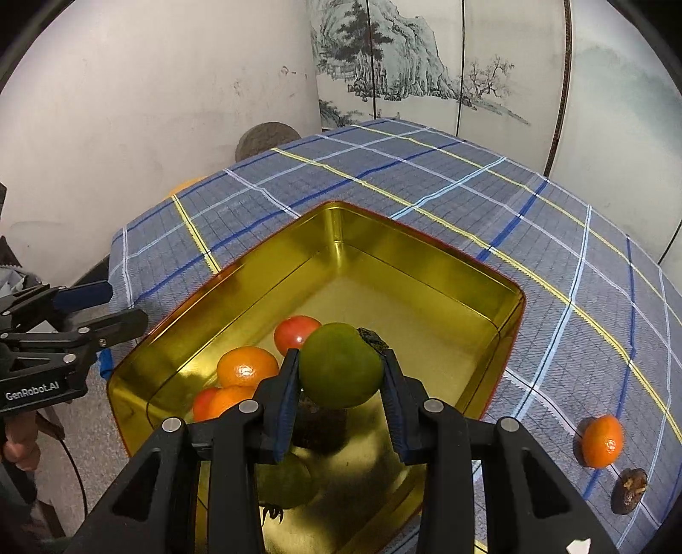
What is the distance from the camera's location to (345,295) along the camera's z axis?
0.21m

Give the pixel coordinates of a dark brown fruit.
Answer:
(630,490)

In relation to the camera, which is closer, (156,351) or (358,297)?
(156,351)

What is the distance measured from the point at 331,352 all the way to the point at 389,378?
24 mm

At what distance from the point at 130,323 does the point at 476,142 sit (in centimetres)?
113.6

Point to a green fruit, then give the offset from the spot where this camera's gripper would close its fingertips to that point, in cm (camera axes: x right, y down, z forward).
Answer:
[339, 366], offset (0.0, -0.7, -3.5)

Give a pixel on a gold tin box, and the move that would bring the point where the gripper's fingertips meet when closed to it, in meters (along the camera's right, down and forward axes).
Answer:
[426, 256], offset (0.066, -0.060, 0.059)

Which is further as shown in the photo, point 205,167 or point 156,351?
point 205,167

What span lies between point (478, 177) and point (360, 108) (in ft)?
3.98

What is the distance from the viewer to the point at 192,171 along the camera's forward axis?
128.6 centimetres

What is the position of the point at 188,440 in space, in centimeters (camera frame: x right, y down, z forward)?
(-4.6, 4.7, 6.2)

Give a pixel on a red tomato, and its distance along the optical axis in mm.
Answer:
[294, 332], 159 mm

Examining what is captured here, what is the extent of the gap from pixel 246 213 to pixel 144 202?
1.44 m

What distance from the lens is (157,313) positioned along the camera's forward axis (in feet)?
0.70

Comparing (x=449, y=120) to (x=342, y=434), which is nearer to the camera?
(x=342, y=434)

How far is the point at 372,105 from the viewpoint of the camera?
45.33 inches

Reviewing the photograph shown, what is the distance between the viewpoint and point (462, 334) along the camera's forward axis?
17.6cm

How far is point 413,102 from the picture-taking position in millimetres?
965

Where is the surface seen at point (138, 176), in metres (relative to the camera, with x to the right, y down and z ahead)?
(-1.141, -0.646, 1.085)

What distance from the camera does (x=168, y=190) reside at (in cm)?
126.3

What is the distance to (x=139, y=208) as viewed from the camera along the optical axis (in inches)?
47.25
